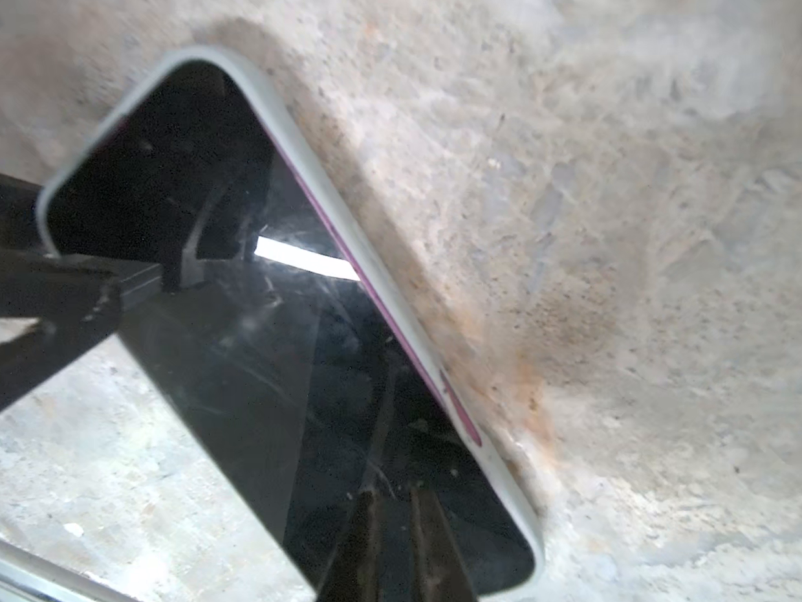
(1) gripper to the thin magenta strip at (385,312) move?? left right up down fwd back
Use centimeters. Use signs: + is right and up and forward.
Solution: (+0.1, +3.4, +2.3)
